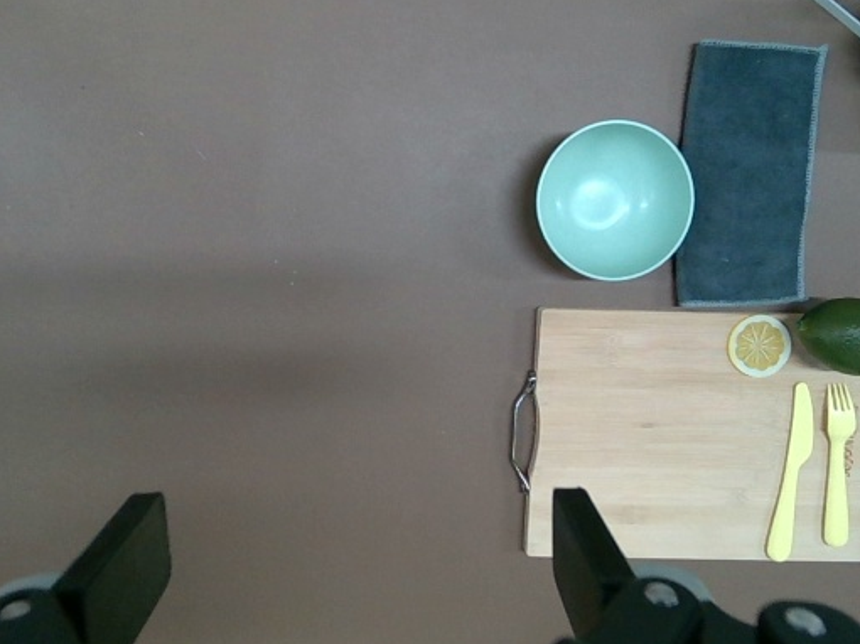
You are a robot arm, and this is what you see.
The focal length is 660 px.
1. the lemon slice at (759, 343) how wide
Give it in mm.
58 mm
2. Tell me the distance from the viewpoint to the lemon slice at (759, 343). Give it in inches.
23.5 in
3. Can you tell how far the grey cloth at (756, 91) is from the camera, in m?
0.585 m
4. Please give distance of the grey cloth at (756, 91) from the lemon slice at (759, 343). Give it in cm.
22.9 cm
